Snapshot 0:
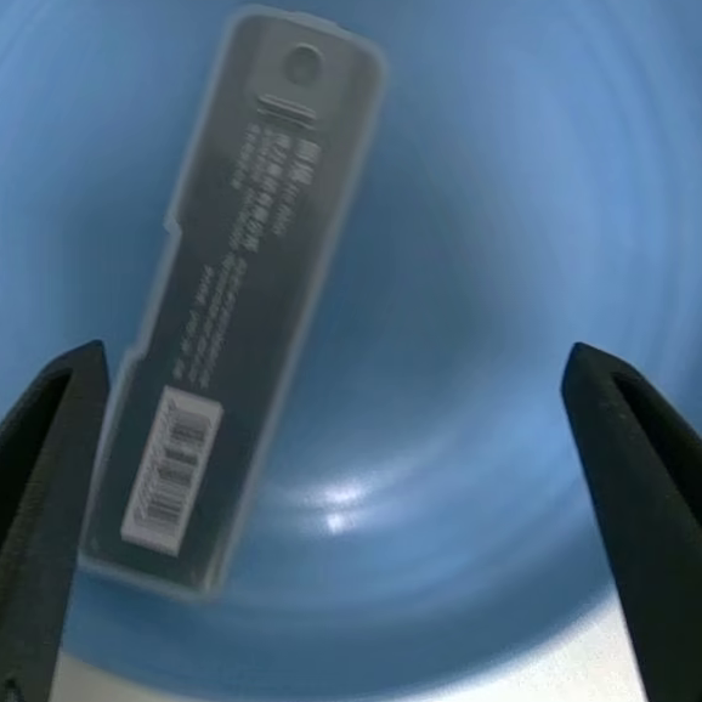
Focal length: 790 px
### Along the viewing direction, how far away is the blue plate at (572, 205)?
18.5 centimetres

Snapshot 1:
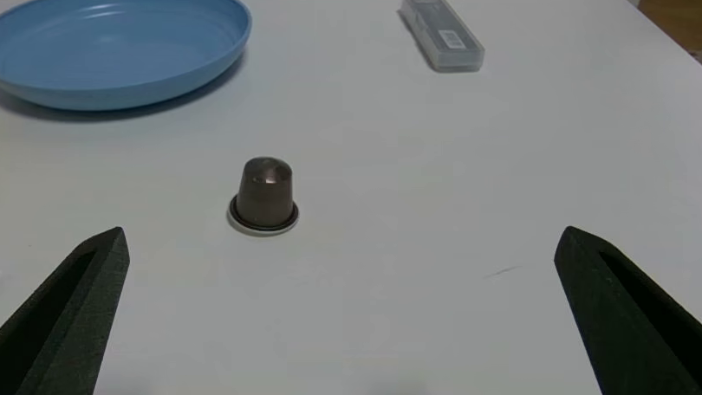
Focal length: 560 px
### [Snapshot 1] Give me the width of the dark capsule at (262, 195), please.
2.8 centimetres

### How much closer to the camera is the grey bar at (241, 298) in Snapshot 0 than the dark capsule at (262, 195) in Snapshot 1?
10.1 centimetres

